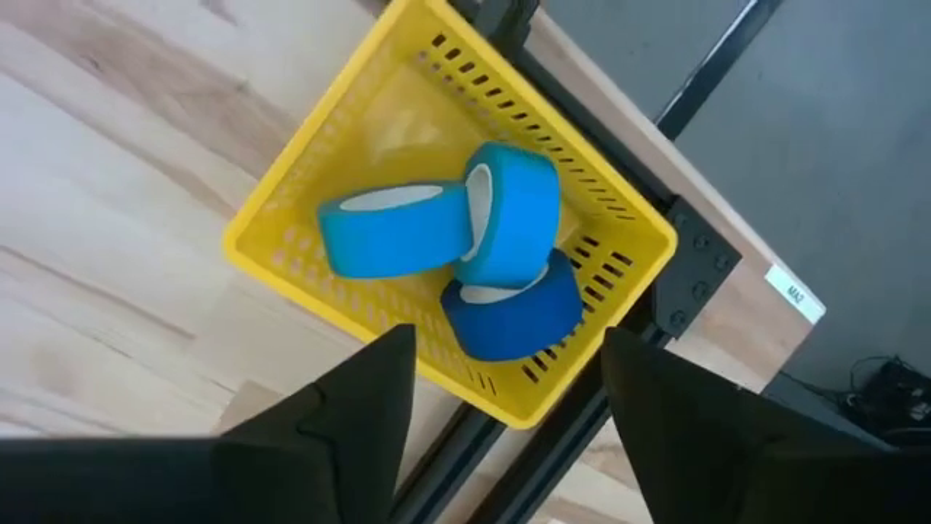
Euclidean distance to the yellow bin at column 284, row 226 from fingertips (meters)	0.129
